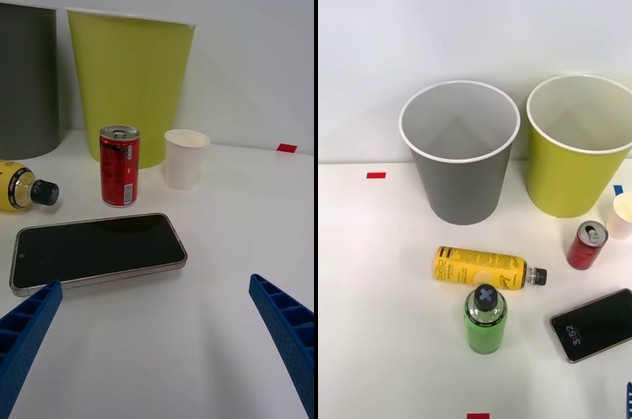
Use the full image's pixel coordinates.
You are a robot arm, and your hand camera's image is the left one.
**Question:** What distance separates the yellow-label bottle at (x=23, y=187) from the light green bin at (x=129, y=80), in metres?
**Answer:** Looks like 0.213 metres.

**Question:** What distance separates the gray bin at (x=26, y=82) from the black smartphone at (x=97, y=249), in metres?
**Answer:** Looks like 0.311 metres.

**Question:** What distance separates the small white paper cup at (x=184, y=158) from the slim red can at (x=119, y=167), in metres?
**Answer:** Looks like 0.108 metres.

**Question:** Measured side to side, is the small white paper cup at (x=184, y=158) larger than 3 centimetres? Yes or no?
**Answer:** Yes

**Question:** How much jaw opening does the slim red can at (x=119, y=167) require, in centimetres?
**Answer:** Roughly 5.0 centimetres.

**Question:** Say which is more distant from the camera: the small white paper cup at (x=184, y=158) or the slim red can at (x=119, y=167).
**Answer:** The small white paper cup is further.

